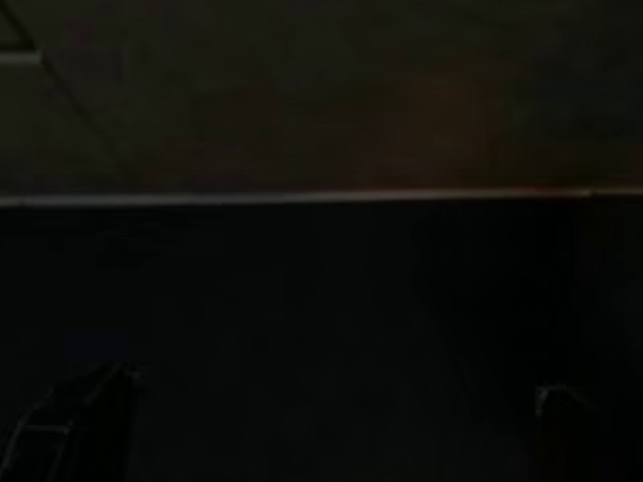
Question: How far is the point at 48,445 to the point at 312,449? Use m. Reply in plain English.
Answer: The real-world distance between the point at 48,445 and the point at 312,449 is approximately 0.620 metres.

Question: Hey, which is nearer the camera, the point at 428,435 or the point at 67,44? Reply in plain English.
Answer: Checking the point at 428,435 against the point at 67,44, the one with less depth is the point at 67,44.

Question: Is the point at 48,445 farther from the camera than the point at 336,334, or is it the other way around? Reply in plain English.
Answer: Comparing the point at 48,445 with the point at 336,334, the object at greater depth is the point at 336,334.

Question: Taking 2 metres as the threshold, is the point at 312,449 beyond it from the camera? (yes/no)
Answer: no

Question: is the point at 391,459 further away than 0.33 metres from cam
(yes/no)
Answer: yes

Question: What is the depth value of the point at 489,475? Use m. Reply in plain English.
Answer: The point at 489,475 is at a depth of 0.660 metres.

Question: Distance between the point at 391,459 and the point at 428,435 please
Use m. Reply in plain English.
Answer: Measured point to point, the point at 391,459 and the point at 428,435 are 0.037 metres apart.

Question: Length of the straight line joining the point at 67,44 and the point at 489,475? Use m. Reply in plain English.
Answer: The actual distance between the point at 67,44 and the point at 489,475 is close to 0.469 metres.

